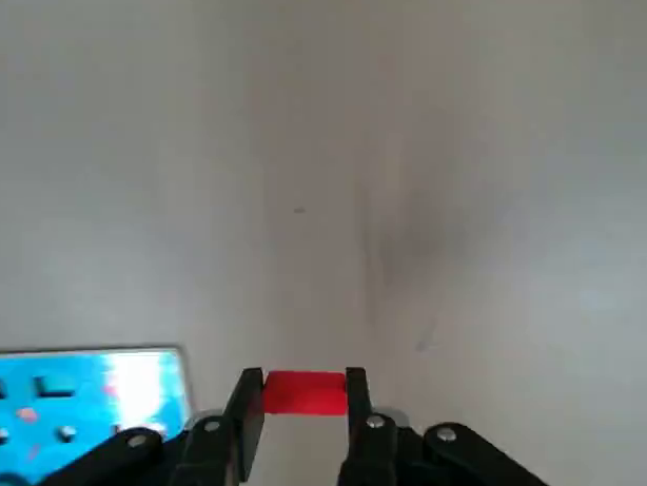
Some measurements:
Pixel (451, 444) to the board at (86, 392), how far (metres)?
About 0.239 metres
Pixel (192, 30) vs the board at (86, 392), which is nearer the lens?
Pixel (192, 30)
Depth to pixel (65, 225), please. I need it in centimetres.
About 23.4 centimetres
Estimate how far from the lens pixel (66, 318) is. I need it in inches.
About 9.7 inches
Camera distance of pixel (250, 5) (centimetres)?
About 20.0 centimetres
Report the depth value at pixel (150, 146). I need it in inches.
About 8.6 inches
